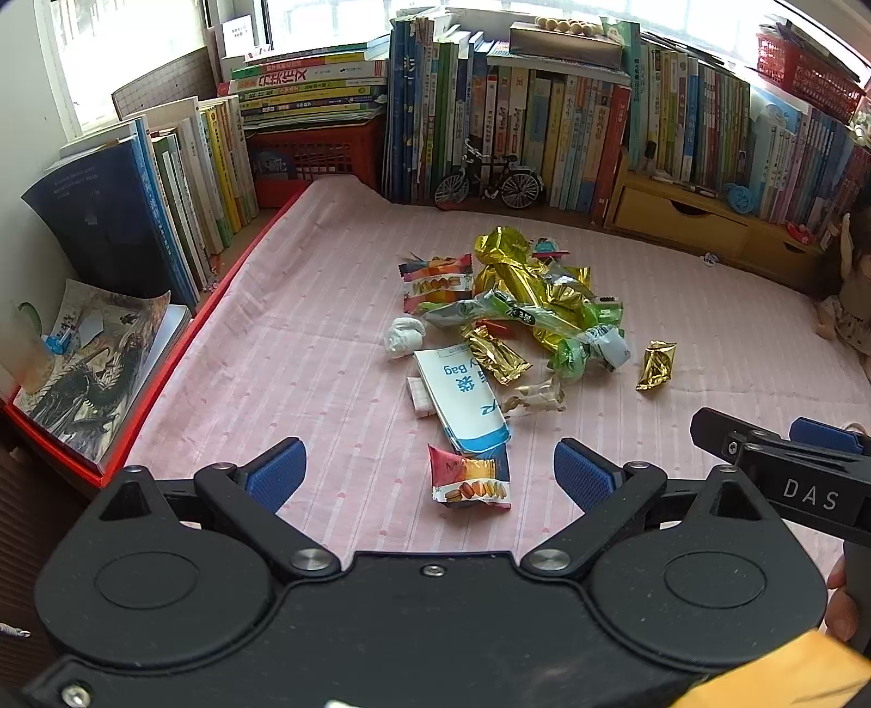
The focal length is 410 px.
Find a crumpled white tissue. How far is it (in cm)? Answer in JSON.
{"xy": [403, 336], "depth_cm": 40.0}
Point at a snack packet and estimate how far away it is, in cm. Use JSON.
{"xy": [470, 482], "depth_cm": 29.7}
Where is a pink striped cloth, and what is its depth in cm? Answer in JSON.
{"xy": [305, 349], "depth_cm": 42.1}
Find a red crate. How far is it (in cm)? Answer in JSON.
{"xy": [316, 150], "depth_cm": 55.8}
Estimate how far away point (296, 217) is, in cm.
51.4
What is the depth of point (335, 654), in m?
0.040
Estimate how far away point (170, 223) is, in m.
0.398
